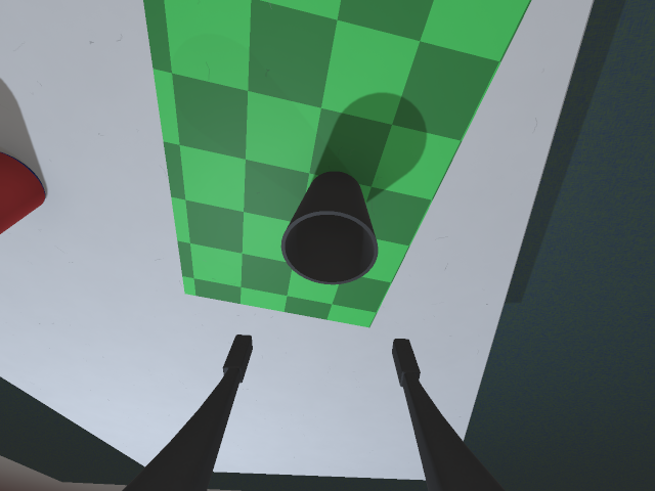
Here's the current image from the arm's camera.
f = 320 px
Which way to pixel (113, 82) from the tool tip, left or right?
left
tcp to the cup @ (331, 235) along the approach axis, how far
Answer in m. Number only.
0.168
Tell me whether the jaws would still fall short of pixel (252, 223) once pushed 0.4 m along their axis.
no
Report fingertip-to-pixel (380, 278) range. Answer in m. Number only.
0.242
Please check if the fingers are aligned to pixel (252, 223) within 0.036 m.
no
